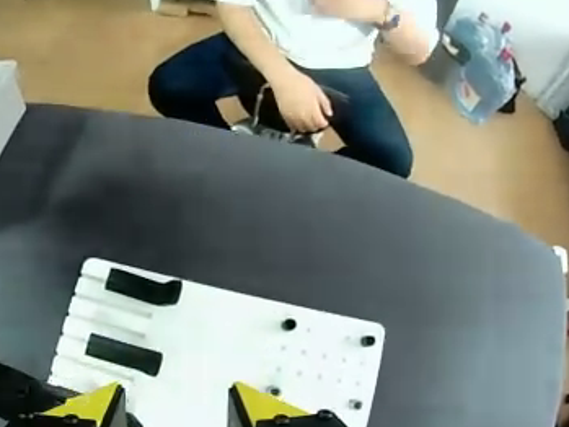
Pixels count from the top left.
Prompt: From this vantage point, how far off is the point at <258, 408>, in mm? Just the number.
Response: 89

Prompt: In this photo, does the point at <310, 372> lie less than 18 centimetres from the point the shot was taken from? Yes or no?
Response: no

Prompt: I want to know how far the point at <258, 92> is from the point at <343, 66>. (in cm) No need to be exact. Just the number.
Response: 24

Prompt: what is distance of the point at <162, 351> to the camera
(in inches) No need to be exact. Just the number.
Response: 10

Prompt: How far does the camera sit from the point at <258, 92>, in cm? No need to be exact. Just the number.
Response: 83

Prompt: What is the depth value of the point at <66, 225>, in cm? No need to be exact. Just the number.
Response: 30

